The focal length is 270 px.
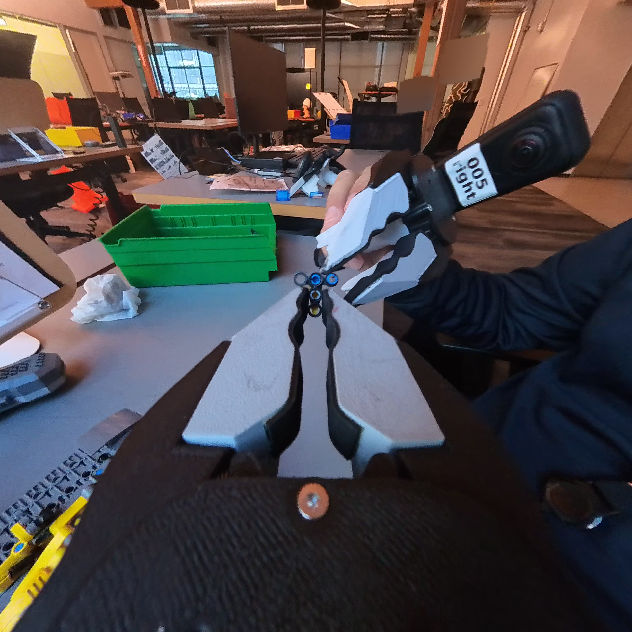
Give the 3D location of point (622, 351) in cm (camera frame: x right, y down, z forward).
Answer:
(25.4, 3.0, 21.9)

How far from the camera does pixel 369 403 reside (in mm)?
73

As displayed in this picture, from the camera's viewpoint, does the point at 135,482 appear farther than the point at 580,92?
No

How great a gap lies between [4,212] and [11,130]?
5.802 feet

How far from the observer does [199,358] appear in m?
0.372

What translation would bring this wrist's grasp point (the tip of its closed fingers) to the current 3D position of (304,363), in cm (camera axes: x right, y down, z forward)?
(-1.5, 8.1, 21.3)

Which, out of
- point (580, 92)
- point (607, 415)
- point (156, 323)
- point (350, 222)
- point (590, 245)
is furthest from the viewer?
point (580, 92)

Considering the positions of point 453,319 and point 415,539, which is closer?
point 415,539

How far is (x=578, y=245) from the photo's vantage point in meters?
0.312

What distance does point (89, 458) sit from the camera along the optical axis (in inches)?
8.37

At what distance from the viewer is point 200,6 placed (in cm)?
483.4

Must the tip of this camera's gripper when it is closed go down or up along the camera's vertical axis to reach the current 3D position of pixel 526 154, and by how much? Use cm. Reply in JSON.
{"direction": "up", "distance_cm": 8.8}

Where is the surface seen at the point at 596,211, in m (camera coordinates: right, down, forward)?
(3.381, -1.265, 3.199)

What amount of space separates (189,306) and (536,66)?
6.560m

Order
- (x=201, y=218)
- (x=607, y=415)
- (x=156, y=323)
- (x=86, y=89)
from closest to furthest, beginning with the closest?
(x=607, y=415) < (x=156, y=323) < (x=201, y=218) < (x=86, y=89)

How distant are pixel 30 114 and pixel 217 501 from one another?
235.6cm

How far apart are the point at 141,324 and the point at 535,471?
519 mm

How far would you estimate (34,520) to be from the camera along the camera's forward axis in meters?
0.169

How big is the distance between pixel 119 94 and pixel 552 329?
6.824 meters

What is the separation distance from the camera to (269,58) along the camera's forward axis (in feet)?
4.048

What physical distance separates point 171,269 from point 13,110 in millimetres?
1823

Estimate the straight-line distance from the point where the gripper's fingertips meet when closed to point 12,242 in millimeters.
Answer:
448

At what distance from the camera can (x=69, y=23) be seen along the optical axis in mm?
4482

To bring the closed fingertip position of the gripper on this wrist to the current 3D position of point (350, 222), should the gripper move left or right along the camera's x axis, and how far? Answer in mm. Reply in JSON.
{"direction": "right", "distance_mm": 20}

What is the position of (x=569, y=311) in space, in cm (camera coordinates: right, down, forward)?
(30.6, -0.5, 31.9)

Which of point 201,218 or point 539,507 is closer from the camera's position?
point 539,507

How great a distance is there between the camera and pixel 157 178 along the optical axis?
420.4 centimetres
